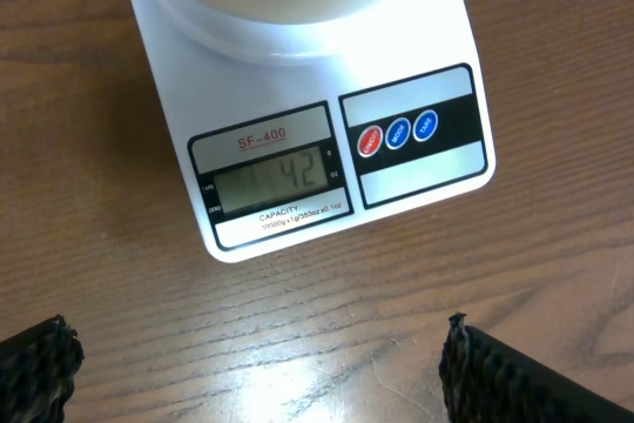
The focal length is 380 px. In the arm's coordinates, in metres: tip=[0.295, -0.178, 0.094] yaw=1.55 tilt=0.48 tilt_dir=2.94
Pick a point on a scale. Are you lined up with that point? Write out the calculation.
Scale: pixel (326, 112)
Going straight down, the gripper lands at: (242, 282)
Error right in the picture ≈ 0.037 m
Error up in the picture ≈ 0.082 m
Picture right, in the arm's axes = (cos(yaw), sin(yaw)) = (cos(1.55), sin(1.55)) = (0.021, 1.000)
Picture up, in the arm's axes = (-sin(yaw), cos(yaw)) = (-1.000, 0.021)
Move = error right × picture right + error up × picture up = 0.037 × (0.021, 1.000) + 0.082 × (-1.000, 0.021) = (-0.081, 0.039) m
New position = tip + move = (0.295, -0.178) + (-0.081, 0.039) = (0.214, -0.139) m
Length of the move = √((-0.081)² + 0.039²) = 0.090 m
Lined up (within 0.02 m)? 0.090 ≥ 0.02, so no
